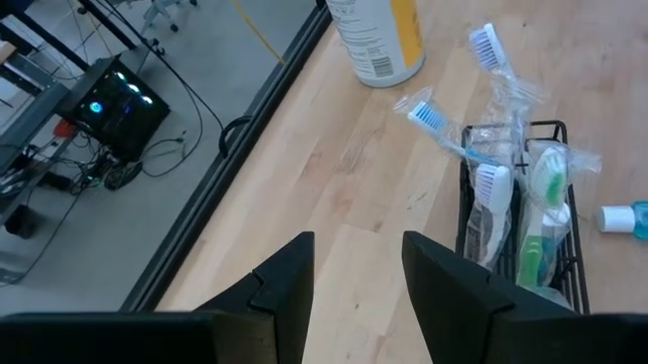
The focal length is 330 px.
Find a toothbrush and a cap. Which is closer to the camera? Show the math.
Toothbrush: at (493, 182), depth ≈ 16.1 cm
Cap: at (615, 218), depth ≈ 27.2 cm
Compare the depths: 16.1 < 27.2
Answer: toothbrush
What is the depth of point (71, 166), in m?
2.309
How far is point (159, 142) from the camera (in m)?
2.203
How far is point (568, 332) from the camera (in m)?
0.041
